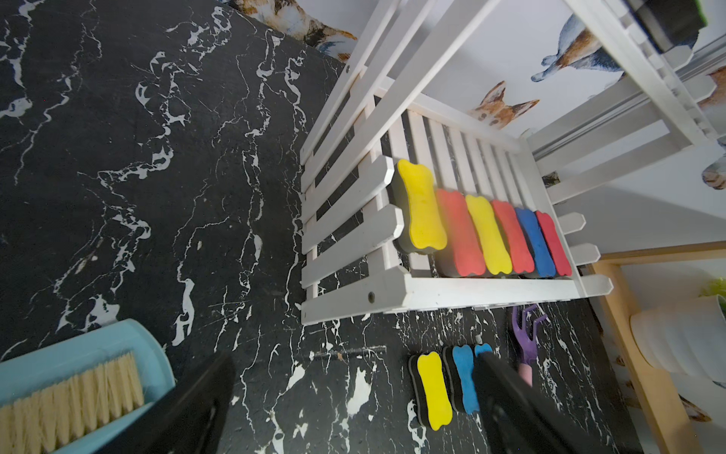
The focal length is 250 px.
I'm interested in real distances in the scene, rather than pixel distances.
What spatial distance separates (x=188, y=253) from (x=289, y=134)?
18.7 cm

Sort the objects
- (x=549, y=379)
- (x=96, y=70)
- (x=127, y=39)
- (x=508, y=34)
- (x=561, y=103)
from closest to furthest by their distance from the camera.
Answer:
(x=96, y=70) → (x=127, y=39) → (x=549, y=379) → (x=508, y=34) → (x=561, y=103)

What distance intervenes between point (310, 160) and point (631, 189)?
772mm

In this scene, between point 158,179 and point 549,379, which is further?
point 549,379

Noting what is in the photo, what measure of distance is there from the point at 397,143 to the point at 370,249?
11.0 cm

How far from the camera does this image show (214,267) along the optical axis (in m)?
0.247

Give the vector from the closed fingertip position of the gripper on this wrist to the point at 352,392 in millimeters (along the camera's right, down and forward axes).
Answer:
(-3, 119, 175)

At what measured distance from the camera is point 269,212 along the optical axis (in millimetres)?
294

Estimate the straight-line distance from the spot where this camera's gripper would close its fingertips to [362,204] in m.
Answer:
0.116

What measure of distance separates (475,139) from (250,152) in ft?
0.920

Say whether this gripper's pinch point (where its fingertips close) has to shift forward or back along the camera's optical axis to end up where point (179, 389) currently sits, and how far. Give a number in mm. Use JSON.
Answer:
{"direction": "back", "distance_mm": 18}

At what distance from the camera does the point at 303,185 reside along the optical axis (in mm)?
321

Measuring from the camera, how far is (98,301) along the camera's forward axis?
0.656 feet

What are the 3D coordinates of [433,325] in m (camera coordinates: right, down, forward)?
(0.110, 0.135, 0.354)

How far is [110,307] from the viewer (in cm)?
20.2

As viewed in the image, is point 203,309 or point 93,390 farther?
point 203,309

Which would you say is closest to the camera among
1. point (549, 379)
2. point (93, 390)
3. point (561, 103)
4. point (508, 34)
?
point (93, 390)

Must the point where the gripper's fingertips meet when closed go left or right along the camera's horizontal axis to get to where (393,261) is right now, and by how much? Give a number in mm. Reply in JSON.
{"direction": "right", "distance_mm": 24}

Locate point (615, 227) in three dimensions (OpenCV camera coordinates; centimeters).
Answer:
(64.0, 1.4, 62.2)

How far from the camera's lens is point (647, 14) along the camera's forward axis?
14.1 cm

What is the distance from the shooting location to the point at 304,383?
0.251 meters

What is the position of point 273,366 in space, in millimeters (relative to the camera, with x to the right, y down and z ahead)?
(-78, 130, 243)

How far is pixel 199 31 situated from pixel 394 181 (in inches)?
13.25

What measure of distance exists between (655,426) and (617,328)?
13.7 cm

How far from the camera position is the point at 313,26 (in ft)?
1.417

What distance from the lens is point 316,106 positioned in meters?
0.388

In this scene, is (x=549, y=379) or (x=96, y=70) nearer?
(x=96, y=70)
